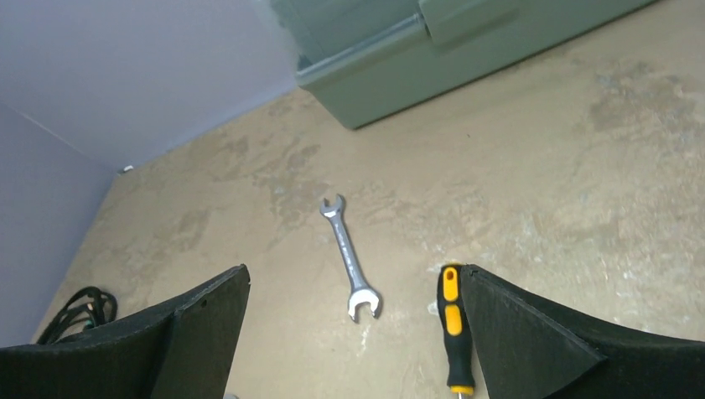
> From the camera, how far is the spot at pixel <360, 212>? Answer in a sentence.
From the look of it, the spot at pixel <360, 212> is 431 millimeters from the camera.
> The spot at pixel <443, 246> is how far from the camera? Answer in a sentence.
The estimated depth of the spot at pixel <443, 246> from the camera is 355 millimeters.
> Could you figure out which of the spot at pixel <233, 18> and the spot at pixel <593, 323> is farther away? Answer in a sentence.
In this photo, of the spot at pixel <233, 18> and the spot at pixel <593, 323>, the more distant one is the spot at pixel <233, 18>.
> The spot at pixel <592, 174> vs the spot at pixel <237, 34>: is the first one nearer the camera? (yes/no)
Yes
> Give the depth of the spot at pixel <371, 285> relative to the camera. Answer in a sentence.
The z-distance from the camera to the spot at pixel <371, 285> is 370 millimeters.
